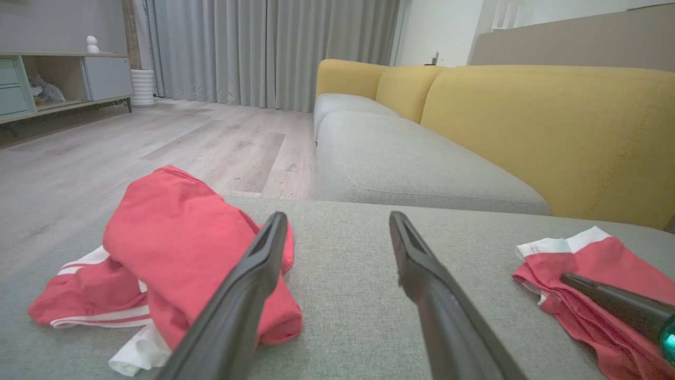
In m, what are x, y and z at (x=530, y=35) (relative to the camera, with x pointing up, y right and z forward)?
(0.786, 0.908, 1.171)

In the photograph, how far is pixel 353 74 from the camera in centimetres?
258.1

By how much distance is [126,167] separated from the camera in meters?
1.307

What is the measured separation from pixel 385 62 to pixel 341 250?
144.64 inches

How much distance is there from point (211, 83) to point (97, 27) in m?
1.199

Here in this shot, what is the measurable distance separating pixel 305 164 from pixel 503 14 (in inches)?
59.04

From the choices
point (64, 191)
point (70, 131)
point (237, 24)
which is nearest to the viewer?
point (64, 191)

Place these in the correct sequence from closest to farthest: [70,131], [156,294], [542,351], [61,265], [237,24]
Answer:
[156,294] → [542,351] → [61,265] → [70,131] → [237,24]

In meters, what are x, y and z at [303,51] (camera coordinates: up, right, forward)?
(1.883, -0.437, 3.205)

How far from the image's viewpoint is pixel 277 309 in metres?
0.163

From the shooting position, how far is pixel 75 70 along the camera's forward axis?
1.745m

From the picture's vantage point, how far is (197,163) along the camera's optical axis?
1.445m

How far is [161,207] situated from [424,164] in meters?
0.601

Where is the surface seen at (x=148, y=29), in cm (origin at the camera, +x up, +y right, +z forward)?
(202.5, -223.2, 290.5)

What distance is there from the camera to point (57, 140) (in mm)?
1507

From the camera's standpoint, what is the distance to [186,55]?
307.9 cm

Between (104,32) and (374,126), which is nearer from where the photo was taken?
(374,126)

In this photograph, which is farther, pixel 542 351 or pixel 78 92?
pixel 78 92

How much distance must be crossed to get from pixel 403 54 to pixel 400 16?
619 millimetres

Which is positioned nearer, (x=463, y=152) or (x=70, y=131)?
(x=463, y=152)

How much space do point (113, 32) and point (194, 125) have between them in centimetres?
143.8

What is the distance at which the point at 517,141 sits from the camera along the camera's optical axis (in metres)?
0.823

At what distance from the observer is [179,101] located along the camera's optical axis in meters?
3.182
